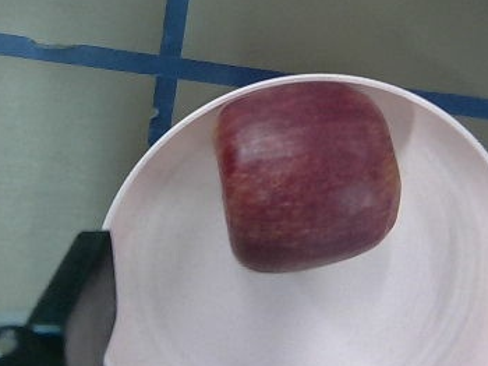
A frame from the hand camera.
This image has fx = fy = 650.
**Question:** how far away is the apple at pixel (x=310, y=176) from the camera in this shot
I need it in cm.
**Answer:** Roughly 22.7 centimeters.

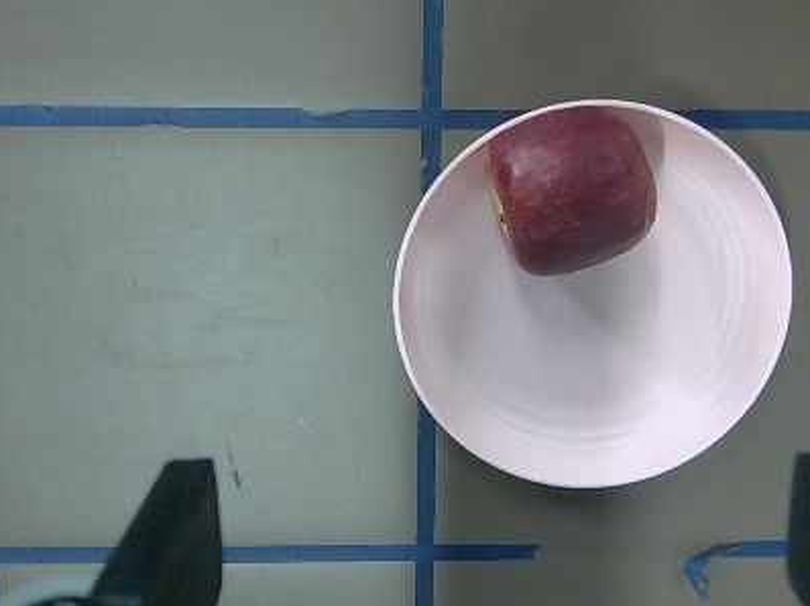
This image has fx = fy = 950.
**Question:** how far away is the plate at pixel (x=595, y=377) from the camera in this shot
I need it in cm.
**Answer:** Roughly 50.1 centimeters.

